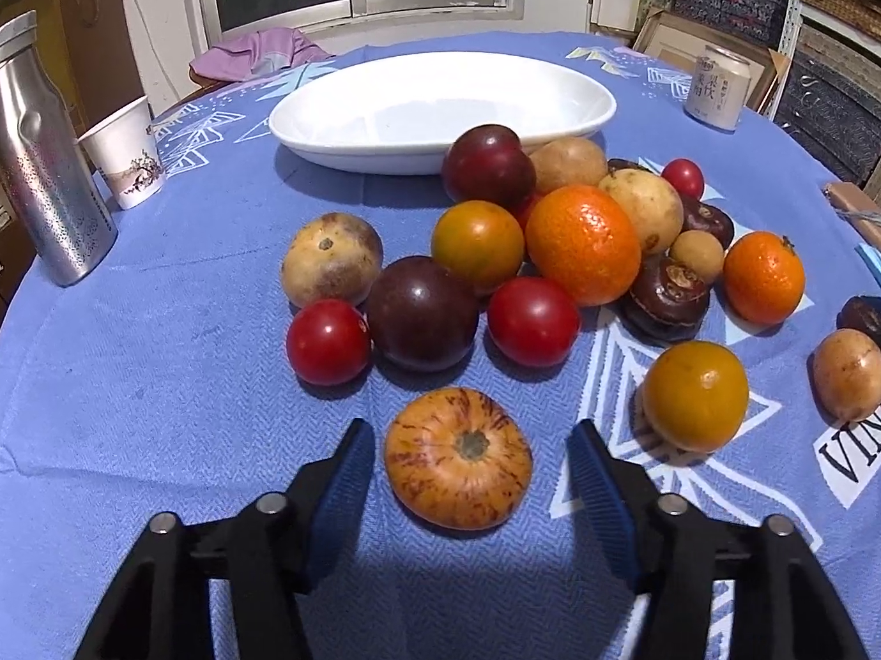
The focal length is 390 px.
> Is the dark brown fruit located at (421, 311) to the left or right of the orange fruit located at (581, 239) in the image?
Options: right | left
left
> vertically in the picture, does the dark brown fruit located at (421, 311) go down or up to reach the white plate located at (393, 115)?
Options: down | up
up
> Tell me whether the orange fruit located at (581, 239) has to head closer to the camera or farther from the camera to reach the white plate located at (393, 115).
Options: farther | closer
farther
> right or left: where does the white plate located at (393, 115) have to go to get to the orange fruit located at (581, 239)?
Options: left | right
right
